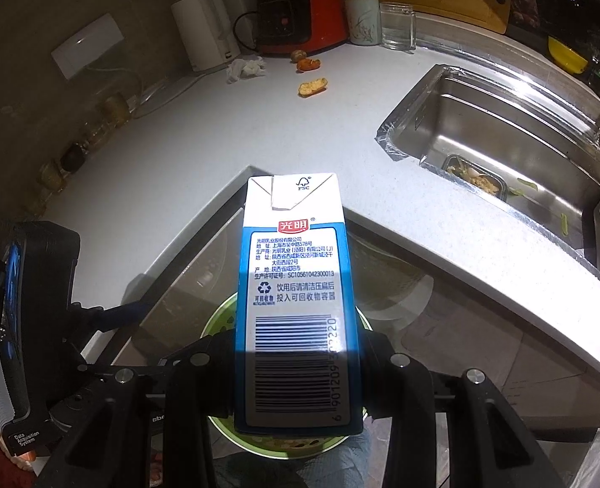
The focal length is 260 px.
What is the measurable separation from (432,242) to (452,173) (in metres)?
0.409

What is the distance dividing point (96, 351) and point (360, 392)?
0.310 meters

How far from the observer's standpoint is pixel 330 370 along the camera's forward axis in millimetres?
76

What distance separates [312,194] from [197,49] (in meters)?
0.698

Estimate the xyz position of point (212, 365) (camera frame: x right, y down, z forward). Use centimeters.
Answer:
(-2.8, 3.9, 7.4)

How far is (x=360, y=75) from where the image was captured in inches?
15.90

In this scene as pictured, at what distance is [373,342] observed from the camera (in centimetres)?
8.5

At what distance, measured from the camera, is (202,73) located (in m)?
0.575

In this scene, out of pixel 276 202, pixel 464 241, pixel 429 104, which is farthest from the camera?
pixel 429 104

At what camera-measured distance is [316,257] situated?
9.5 cm

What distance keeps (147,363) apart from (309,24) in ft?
2.383

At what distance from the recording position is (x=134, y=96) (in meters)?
0.561

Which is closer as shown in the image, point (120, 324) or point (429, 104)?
point (120, 324)

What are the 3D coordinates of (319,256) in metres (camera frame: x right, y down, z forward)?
(0.007, 0.005, 0.096)

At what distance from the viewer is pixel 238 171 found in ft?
0.998

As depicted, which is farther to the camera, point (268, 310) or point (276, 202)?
point (276, 202)

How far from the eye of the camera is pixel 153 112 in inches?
20.14

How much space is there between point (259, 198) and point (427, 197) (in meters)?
0.196

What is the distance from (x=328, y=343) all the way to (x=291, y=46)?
63.9cm

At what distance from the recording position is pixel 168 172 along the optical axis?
34.1 centimetres

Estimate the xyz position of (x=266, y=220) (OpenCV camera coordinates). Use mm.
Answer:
(-14, -9, 105)

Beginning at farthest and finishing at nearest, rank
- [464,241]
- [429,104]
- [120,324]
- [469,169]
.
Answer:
[469,169], [429,104], [464,241], [120,324]

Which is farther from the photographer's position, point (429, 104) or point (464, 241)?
point (429, 104)
